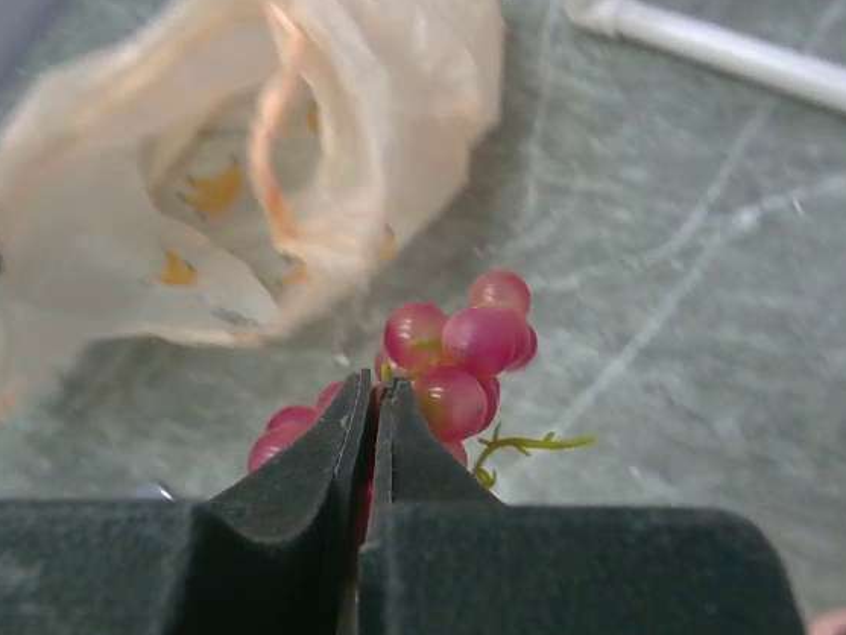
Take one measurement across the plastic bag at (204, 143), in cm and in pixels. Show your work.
Real size ≈ 22.3 cm
Opposite edges: (167, 10), (260, 340)
Size in pixels = sqrt((260 - 167)^2 + (340 - 10)^2) = 343 px
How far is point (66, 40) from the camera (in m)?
0.71
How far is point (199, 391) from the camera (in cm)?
48.1
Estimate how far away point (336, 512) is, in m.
0.07
